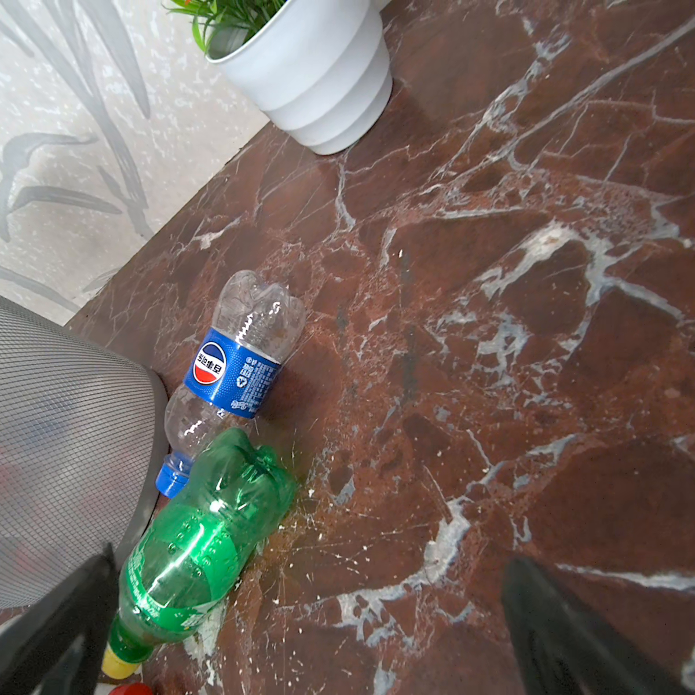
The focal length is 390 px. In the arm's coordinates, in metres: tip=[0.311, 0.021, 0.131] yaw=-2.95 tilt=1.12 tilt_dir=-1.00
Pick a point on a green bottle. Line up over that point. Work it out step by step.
Green bottle: at (181, 570)
Going straight down, the gripper lands at: (462, 580)
Error right in the picture: about -0.137 m
Error up in the picture: about 0.006 m
Picture right, in the arm's axes = (cos(yaw), sin(yaw)) = (cos(-2.95), sin(-2.95)) = (-0.982, -0.190)
Picture up, in the arm's axes = (-sin(yaw), cos(yaw)) = (0.190, -0.982)
Move = error right * picture right + error up * picture up = -0.137 * (-0.982, -0.190) + 0.006 * (0.190, -0.982) = (0.136, 0.020) m
New position = tip + move = (0.311, 0.021) + (0.136, 0.020) = (0.447, 0.041) m
Distance to move = sqrt(0.136^2 + 0.020^2) = 0.137 m
Lined up before the move (within 0.02 m)? 0.137 >= 0.02, so no
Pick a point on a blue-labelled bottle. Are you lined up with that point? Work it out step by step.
Blue-labelled bottle: at (258, 319)
Going straight down, the gripper lands at: (462, 580)
Error right in the picture: about -0.083 m
Error up in the picture: about 0.137 m
Picture right, in the arm's axes = (cos(yaw), sin(yaw)) = (cos(-2.95), sin(-2.95)) = (-0.982, -0.190)
Picture up, in the arm's axes = (-sin(yaw), cos(yaw)) = (0.190, -0.982)
Move = error right * picture right + error up * picture up = -0.083 * (-0.982, -0.190) + 0.137 * (0.190, -0.982) = (0.108, -0.119) m
New position = tip + move = (0.311, 0.021) + (0.108, -0.119) = (0.419, -0.098) m
Distance to move = sqrt(0.108^2 + (-0.119)^2) = 0.161 m
Lined up (within 0.02 m)? 0.161 >= 0.02, so no
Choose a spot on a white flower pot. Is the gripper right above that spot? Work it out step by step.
White flower pot: at (313, 70)
Going straight down, the gripper lands at: (462, 580)
Error right in the picture: about -0.017 m
Error up in the picture: about 0.297 m
Picture right, in the arm's axes = (cos(yaw), sin(yaw)) = (cos(-2.95), sin(-2.95)) = (-0.982, -0.190)
Picture up, in the arm's axes = (-sin(yaw), cos(yaw)) = (0.190, -0.982)
Move = error right * picture right + error up * picture up = -0.017 * (-0.982, -0.190) + 0.297 * (0.190, -0.982) = (0.073, -0.288) m
New position = tip + move = (0.311, 0.021) + (0.073, -0.288) = (0.384, -0.267) m
Distance to move = sqrt(0.073^2 + (-0.288)^2) = 0.297 m
Lined up (within 0.02 m)? 0.297 >= 0.02, so no
